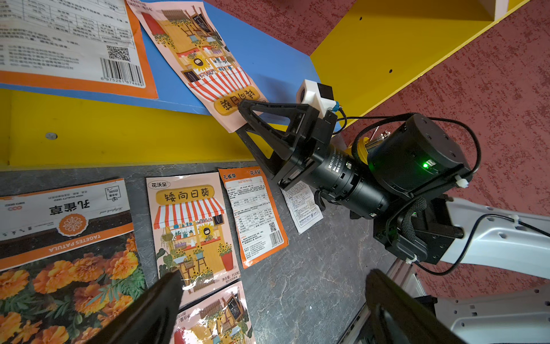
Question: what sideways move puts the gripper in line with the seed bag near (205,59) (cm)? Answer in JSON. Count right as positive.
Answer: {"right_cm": -8.8}

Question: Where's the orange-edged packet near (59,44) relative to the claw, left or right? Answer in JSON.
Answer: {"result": "left"}

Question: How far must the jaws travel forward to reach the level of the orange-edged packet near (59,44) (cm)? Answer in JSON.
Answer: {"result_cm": 11.9}

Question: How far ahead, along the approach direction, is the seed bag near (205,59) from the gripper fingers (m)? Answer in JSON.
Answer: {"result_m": 0.224}

